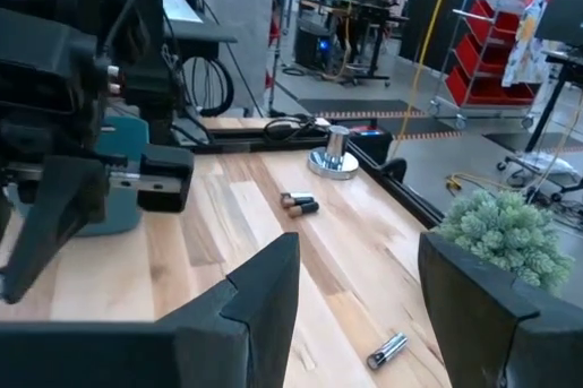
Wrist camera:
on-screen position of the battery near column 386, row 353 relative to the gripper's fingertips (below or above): below
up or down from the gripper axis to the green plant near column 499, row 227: down
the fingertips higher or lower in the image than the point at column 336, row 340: higher
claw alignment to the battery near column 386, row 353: right 2.0 inches / down 8.8 inches
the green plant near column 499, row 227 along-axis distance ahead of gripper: 9.7 inches
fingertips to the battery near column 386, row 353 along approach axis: 7.1 inches
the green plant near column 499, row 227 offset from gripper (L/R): right 6.9 inches
